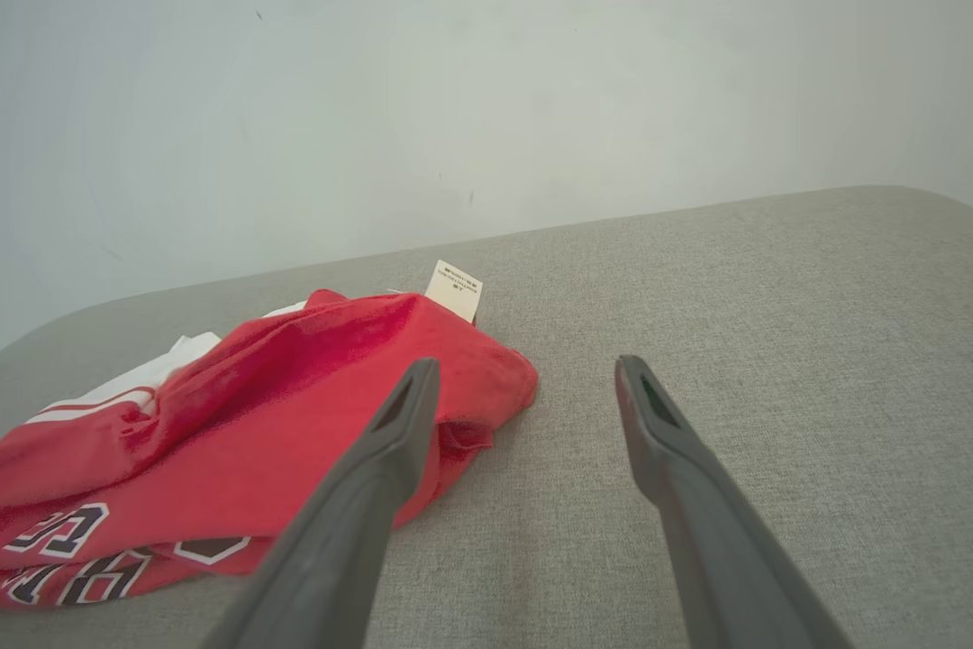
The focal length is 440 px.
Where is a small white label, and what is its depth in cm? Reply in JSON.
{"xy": [456, 289], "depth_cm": 21.4}
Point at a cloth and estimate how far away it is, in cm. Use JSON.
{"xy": [140, 489], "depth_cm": 18.0}
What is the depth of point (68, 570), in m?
0.176
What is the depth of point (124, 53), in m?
0.501
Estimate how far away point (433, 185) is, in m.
0.585
